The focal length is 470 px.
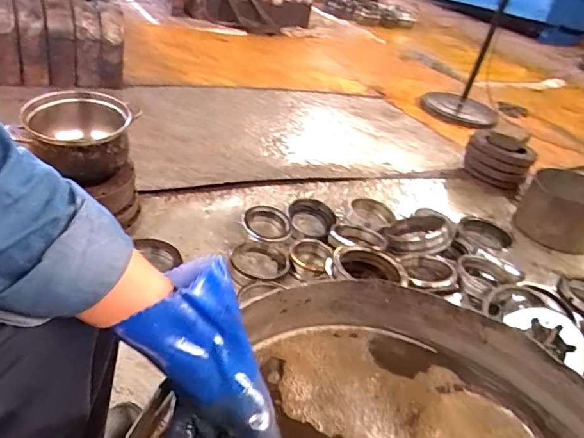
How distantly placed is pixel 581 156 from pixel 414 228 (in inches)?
44.91

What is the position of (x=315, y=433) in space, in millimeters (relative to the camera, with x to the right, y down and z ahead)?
(25, 235, 513)

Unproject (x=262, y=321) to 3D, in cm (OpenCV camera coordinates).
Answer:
(-3.6, 12.5, 56.7)

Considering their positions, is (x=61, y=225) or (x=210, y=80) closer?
(x=61, y=225)

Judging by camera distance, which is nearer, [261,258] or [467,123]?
[261,258]

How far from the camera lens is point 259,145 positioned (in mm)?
1602

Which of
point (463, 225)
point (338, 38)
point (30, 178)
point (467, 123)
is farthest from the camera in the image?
point (338, 38)

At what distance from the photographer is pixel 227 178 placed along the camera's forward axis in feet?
4.31

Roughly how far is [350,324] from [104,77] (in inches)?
57.23

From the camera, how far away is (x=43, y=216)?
1.026ft

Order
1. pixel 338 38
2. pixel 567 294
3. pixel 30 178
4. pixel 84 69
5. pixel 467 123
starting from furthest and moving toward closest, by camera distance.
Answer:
pixel 338 38, pixel 467 123, pixel 84 69, pixel 567 294, pixel 30 178

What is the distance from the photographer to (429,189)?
1.47m

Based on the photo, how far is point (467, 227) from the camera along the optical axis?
1343 mm

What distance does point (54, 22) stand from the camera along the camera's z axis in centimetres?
158.8

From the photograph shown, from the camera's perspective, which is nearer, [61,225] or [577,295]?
[61,225]

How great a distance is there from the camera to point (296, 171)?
1.45 m

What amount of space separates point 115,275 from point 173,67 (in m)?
1.86

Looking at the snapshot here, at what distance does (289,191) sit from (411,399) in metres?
0.82

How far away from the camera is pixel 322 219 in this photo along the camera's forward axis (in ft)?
4.19

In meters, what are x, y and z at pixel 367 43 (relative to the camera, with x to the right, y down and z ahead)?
(0.443, -1.031, 2.769)

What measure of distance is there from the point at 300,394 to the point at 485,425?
0.22 m

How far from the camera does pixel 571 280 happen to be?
1.17 m

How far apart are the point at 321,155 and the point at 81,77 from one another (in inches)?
35.95
